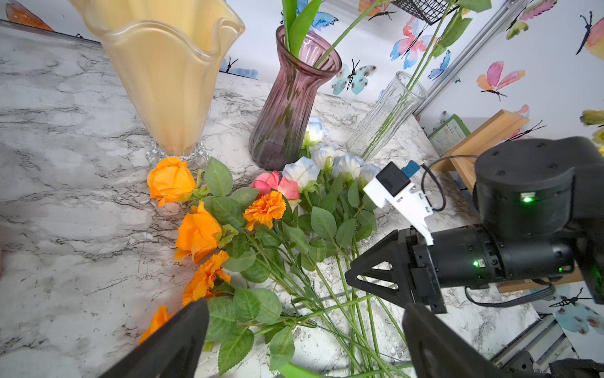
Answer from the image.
(1) Assuming grippers parked at each side edge of the image and the closer one picks things up, will the right gripper pick up the orange rose near (170, 180)?
(A) yes
(B) no
Solution: B
(2) If the orange rose near (170, 180) slides left in the image, does the sideways gap between it and the orange marigold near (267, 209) get smaller?
(A) no
(B) yes
Solution: A
(3) After turning the printed photo 360 degrees, which side of the orange marigold is the yellow vase near (166, 42) on, right or left?
(A) left
(B) right
Solution: A
(4) Would the purple vase near (277, 134) have to move rightward in the image to sit directly above or below the yellow vase near (166, 42)?
(A) yes
(B) no
Solution: B
